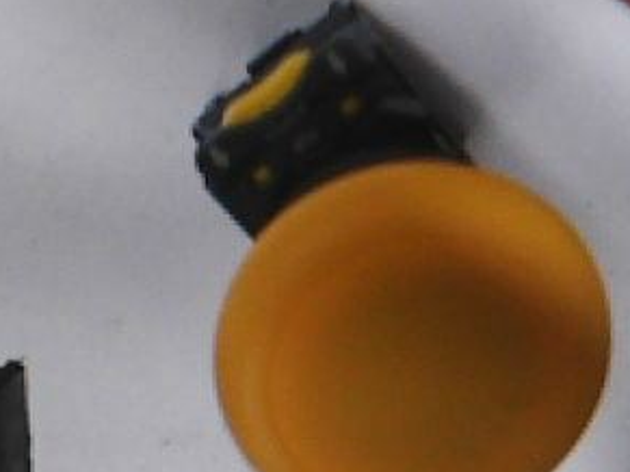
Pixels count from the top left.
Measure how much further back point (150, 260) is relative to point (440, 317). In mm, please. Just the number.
78

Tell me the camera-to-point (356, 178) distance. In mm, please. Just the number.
98

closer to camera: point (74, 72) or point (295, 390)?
point (295, 390)

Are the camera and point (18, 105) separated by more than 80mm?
yes

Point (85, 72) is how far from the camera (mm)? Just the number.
164

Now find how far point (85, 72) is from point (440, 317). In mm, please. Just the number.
86

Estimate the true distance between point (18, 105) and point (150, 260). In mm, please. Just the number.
33

